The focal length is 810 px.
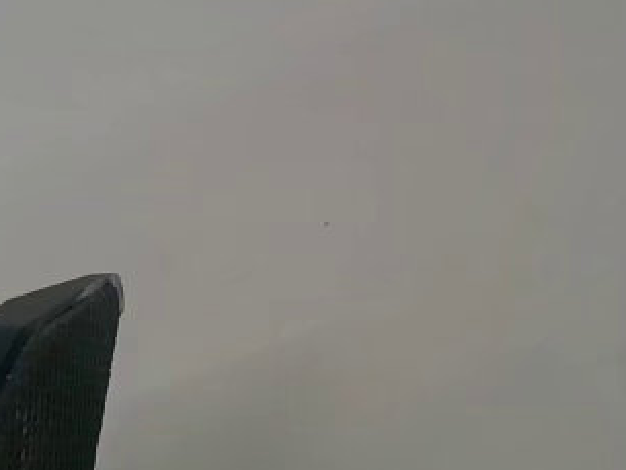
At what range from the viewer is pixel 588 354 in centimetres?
11.6

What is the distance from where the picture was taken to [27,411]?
72mm

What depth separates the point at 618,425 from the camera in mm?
107

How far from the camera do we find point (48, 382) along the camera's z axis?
7.7 cm

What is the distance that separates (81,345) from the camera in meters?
0.087

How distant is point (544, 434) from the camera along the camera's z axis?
0.360ft

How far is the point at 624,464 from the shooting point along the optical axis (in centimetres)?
10.4
